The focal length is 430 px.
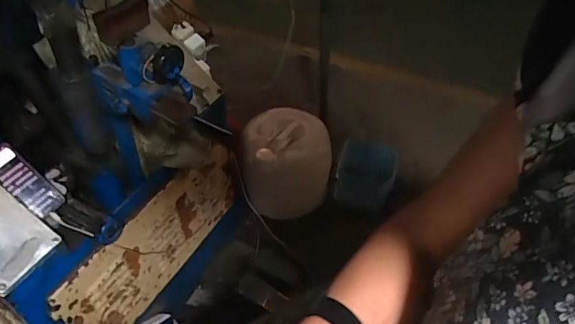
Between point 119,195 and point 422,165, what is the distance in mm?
1165

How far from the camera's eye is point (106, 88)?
2.441 ft

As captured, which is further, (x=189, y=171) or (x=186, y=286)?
(x=186, y=286)

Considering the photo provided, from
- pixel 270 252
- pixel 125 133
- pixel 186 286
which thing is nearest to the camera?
pixel 125 133

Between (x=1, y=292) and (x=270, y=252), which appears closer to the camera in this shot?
(x=1, y=292)

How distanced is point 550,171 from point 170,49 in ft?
1.811

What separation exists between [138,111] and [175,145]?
1.018 feet

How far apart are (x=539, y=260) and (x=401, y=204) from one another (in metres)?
1.489

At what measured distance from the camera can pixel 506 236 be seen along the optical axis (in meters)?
0.255

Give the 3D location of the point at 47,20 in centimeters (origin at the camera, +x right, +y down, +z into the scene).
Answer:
(-38.2, -22.5, 68.2)

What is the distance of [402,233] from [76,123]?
30.40 inches

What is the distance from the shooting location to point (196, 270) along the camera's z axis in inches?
54.79

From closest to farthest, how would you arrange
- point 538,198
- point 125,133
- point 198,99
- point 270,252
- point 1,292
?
point 538,198 → point 1,292 → point 125,133 → point 198,99 → point 270,252

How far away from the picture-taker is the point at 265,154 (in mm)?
1482

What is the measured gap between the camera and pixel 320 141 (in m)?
1.531

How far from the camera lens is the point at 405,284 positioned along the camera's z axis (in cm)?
36.9

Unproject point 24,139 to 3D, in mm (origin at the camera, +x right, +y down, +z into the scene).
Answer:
(-664, -58, 1080)

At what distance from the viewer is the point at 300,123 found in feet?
5.012

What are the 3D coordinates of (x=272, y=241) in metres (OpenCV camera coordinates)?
(-0.053, 0.284, 1.535)

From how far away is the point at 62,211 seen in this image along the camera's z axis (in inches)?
33.96

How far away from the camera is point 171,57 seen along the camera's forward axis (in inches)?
25.85

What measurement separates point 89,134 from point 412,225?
0.784 metres
